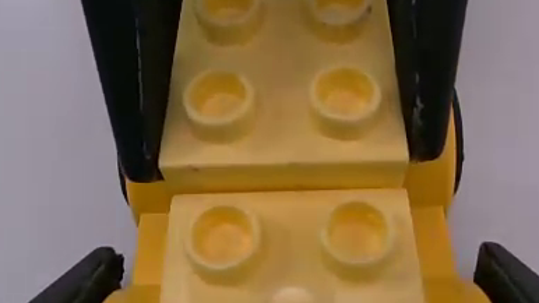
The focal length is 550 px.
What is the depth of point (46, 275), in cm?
10.7
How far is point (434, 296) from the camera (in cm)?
7.0
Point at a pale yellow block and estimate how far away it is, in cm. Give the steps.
Position in the image: (277, 279)
Edge pixels: (161, 299), (424, 297)
Apparent size = sqrt((424 - 161)**2 + (299 - 297)**2) = 263 px
Actual size ~ 2.9 cm
Depth = focal length * actual size / apparent size = 550 * 2.9 / 263 = 6.1 cm
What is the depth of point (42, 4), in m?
0.15
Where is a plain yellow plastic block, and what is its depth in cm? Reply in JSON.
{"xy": [284, 102], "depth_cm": 7.6}
